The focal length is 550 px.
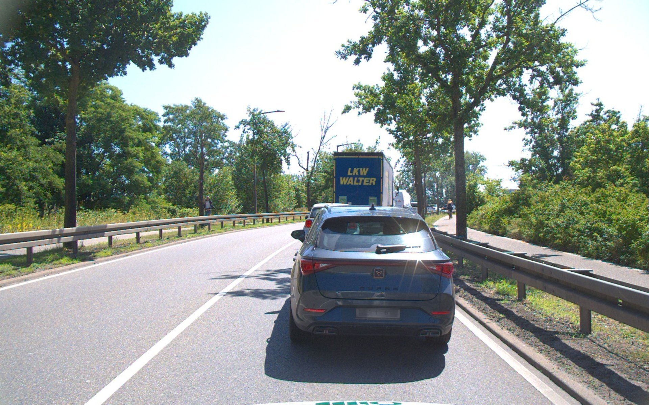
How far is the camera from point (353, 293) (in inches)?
191

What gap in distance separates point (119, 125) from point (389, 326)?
40.3m

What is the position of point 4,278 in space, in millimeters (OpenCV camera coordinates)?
(-5975, 1388, 10019)

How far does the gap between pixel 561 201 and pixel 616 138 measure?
12.2 ft

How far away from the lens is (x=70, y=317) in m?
6.96

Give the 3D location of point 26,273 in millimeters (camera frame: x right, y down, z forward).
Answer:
(-5903, 1380, 10617)

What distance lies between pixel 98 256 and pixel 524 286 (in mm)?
10106

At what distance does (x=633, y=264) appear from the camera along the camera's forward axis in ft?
37.8

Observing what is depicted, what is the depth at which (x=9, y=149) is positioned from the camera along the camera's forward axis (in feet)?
108

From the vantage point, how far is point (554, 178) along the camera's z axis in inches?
957

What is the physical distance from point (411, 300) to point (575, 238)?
1135 cm

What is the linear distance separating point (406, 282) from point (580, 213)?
12744mm

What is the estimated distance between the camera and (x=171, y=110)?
64.1 meters

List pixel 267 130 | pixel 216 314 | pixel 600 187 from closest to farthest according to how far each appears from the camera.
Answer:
pixel 216 314 → pixel 600 187 → pixel 267 130

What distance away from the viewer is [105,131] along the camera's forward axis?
134 ft

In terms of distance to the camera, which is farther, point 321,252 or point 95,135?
point 95,135

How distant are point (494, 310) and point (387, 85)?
789 inches

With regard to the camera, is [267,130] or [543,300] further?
[267,130]

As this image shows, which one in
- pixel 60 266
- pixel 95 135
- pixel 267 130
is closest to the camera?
pixel 60 266

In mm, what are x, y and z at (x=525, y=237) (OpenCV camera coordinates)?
(6800, 1251, 18927)

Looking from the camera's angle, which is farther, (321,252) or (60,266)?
(60,266)

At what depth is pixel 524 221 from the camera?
19.6 metres

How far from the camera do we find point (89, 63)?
15012 millimetres
